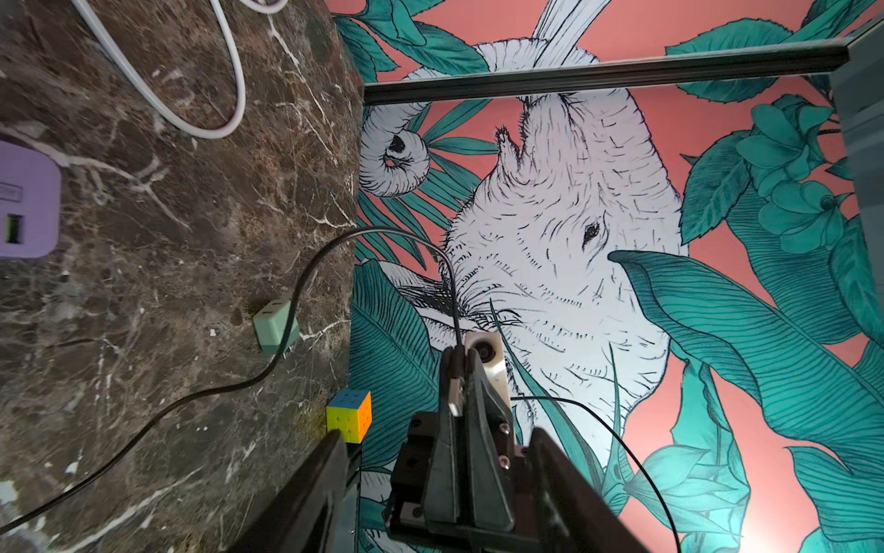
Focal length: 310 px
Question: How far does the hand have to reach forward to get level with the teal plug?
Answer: Roughly 0.211 m.

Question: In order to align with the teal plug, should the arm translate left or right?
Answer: Left.

